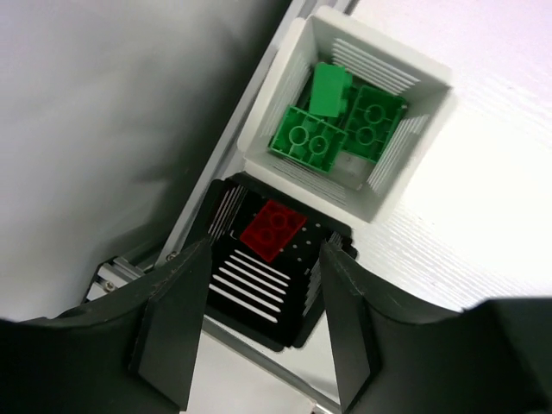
Which way to the white ribbed plastic bin at (407, 71) from the tool tip, left or right?
right
What's the left-right separation from the fingertips to the red two-by-four studded plastic brick at (277, 223)? Report lengths in inches. Use signs: + is right.
0.2
Can you tell how far the black slatted bin at (271, 301) is from the camera? Report lengths in inches.
9.0
